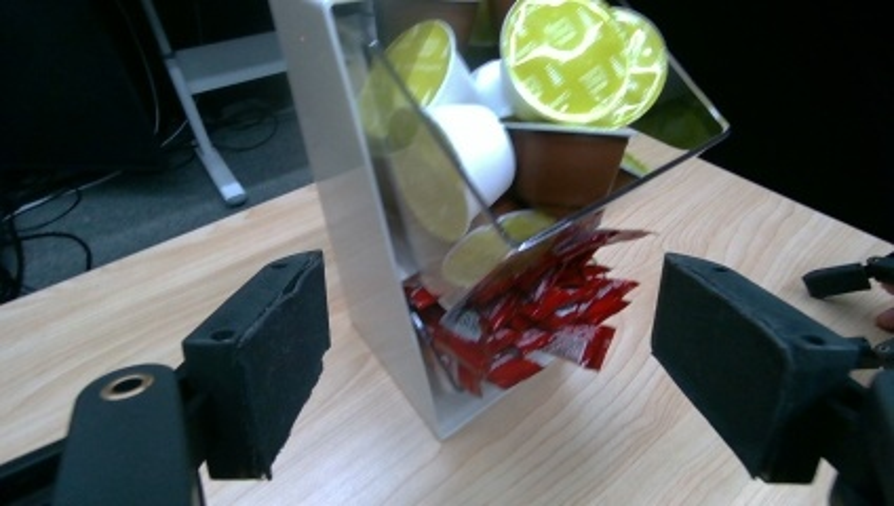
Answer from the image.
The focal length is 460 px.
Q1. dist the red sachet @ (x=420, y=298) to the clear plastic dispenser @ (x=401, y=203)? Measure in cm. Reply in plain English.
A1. Just about 5 centimetres.

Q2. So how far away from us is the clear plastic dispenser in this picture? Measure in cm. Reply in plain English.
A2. Around 20 centimetres.

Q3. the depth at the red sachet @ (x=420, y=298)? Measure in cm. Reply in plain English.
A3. Depth: 23 centimetres.

